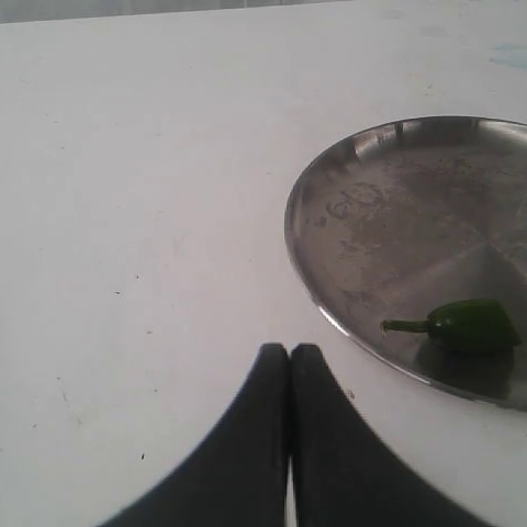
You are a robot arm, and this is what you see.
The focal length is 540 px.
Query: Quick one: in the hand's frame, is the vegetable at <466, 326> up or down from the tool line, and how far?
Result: down 62 millimetres
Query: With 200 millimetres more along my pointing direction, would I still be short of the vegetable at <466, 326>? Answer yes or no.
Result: no
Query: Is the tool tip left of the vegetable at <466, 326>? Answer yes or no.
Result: yes
